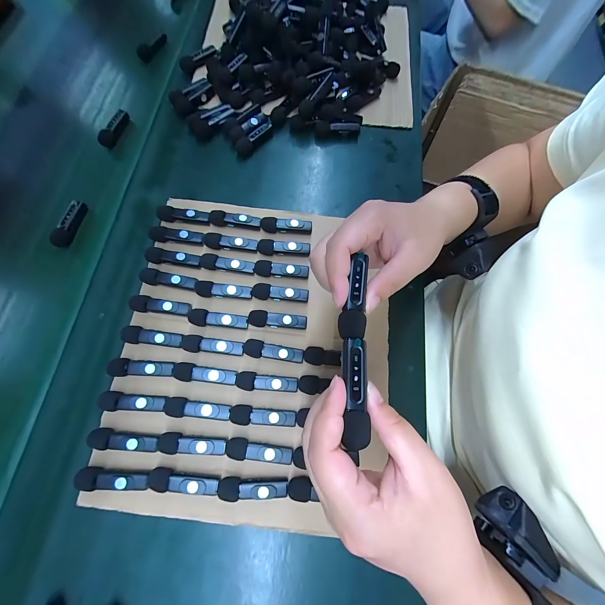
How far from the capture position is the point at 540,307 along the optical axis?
0.622 ft

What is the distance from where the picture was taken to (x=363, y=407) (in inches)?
6.48

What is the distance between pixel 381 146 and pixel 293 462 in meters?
0.43

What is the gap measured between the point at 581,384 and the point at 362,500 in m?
0.15

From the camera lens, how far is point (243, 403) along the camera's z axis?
0.28 meters

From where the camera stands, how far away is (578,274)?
17.9 cm

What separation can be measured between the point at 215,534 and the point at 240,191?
38.6 centimetres

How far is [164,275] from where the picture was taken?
312mm

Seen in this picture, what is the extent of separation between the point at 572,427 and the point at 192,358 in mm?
309

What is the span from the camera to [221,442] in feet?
0.87

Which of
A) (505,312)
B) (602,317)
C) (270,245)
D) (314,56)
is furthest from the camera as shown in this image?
(314,56)

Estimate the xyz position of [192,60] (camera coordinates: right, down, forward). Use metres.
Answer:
(-0.173, -0.381, 0.424)

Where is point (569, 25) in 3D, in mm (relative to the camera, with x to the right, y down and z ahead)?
(508, -527, 512)

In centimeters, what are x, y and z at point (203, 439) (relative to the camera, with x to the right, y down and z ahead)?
(-9.7, 13.3, 26.1)

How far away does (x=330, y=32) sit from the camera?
389 millimetres

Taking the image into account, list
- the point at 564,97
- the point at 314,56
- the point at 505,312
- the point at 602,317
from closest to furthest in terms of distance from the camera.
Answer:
1. the point at 602,317
2. the point at 505,312
3. the point at 314,56
4. the point at 564,97

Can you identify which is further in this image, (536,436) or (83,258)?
(83,258)

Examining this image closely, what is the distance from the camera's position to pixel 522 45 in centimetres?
54.3

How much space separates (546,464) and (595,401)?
0.05 meters

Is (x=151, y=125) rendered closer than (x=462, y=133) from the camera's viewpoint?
Yes

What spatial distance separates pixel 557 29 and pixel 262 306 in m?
0.78

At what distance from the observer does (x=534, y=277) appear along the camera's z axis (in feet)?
0.65

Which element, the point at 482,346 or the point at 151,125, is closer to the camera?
the point at 482,346
